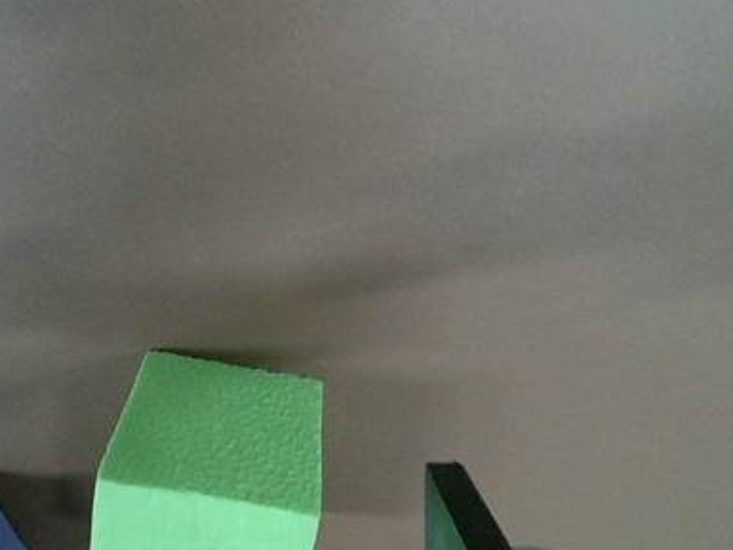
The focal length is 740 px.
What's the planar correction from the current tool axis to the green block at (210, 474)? Left by 0.002 m and down by 0.017 m.
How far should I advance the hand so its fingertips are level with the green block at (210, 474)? 0.035 m.
